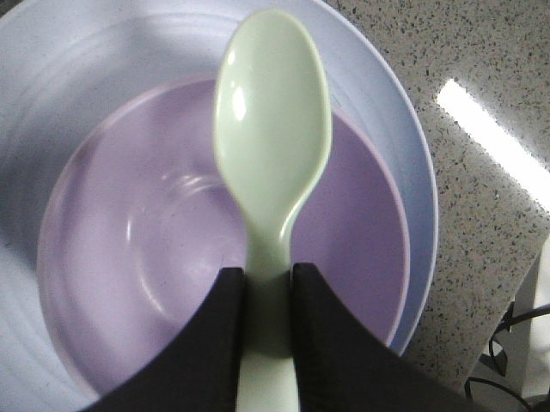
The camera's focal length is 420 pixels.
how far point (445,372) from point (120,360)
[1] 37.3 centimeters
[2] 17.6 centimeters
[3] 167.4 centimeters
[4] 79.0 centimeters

2

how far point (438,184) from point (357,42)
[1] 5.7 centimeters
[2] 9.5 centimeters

2

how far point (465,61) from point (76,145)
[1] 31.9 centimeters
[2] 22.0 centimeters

2

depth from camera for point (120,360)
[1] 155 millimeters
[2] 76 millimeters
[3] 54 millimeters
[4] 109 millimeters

1

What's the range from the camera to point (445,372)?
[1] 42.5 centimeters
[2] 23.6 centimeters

2

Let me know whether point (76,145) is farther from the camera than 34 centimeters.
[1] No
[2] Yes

1

